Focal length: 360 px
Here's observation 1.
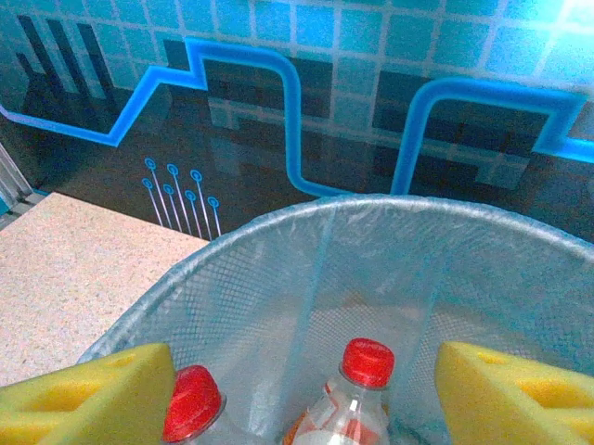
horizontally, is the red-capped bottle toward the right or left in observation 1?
Left.

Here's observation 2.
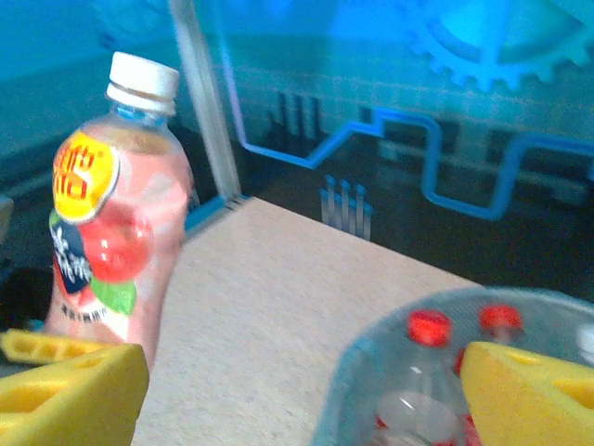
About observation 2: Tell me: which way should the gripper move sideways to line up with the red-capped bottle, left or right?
Right.

